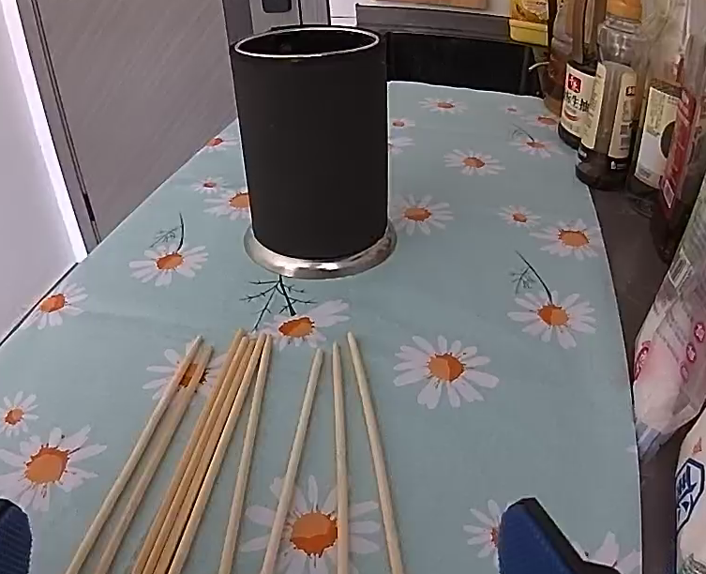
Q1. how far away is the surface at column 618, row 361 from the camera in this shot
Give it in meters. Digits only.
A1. 0.344

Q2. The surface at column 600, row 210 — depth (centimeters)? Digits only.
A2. 51.2

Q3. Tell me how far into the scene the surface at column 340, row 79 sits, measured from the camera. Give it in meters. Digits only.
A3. 0.347

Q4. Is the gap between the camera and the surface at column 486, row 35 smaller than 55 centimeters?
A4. no

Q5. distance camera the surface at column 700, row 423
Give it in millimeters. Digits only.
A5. 255

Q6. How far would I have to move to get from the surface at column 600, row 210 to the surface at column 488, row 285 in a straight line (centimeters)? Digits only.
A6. 18.7

